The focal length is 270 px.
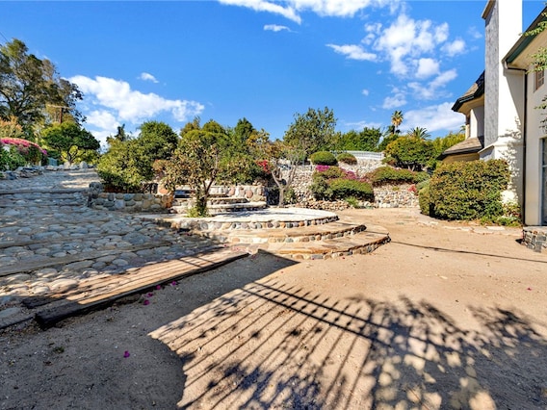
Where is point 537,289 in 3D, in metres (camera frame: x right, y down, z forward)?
(3.85, 1.23, 3.75)

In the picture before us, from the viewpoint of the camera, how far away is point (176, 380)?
1997 mm

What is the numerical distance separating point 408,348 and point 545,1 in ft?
30.2

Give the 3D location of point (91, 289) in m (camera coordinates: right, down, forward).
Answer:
(-2.24, 1.04, 3.38)

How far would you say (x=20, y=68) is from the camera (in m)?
30.6

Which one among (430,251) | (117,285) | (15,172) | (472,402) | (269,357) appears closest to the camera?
(472,402)

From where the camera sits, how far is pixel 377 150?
3577 centimetres

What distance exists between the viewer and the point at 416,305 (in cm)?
325

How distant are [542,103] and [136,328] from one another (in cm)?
1113

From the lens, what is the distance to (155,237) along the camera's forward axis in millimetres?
6223

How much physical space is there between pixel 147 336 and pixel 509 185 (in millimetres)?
11279

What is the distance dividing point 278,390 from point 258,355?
433 millimetres

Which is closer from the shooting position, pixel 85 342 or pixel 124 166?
pixel 85 342

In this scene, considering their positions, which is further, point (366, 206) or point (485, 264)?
point (366, 206)

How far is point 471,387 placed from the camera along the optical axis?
1.90 m

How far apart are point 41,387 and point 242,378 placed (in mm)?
1329

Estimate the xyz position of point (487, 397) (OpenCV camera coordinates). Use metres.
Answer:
(1.49, 1.34, 1.81)

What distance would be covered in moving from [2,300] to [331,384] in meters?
3.56

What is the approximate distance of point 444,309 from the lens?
3.15 m

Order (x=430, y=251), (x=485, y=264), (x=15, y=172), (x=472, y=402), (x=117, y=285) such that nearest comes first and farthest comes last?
(x=472, y=402)
(x=117, y=285)
(x=485, y=264)
(x=430, y=251)
(x=15, y=172)

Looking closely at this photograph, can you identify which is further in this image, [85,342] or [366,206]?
[366,206]

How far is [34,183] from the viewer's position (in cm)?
1295

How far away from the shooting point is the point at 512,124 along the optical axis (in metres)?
8.87
